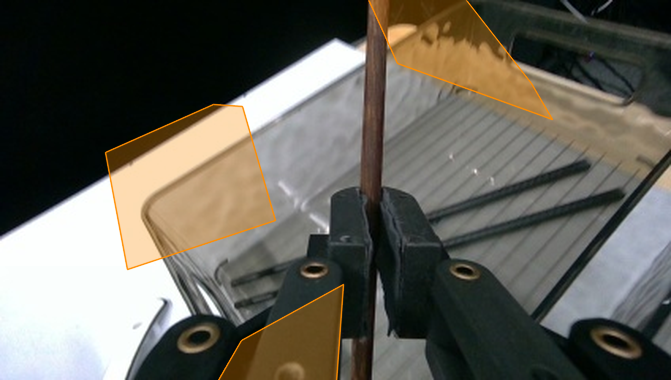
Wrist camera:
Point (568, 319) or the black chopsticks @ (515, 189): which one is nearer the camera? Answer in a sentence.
Out of point (568, 319) and the black chopsticks @ (515, 189), closest to the camera is point (568, 319).
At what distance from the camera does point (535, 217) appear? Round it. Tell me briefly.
Measured from the camera, point (535, 217) is 0.21 metres away.
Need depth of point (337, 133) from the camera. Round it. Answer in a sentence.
From the look of it, point (337, 133) is 0.23 metres from the camera.
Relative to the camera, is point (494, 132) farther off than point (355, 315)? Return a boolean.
true
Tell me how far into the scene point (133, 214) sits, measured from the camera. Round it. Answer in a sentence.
Relative to the camera, point (133, 214) sits at a depth of 0.28 metres.
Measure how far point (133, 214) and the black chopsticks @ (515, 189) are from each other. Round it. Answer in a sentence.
The real-world distance between point (133, 214) and the black chopsticks @ (515, 189) is approximately 0.29 metres.
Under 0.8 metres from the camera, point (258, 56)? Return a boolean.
true
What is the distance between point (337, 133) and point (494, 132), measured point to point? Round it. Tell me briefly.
Point (337, 133) and point (494, 132) sit about 0.12 metres from each other.
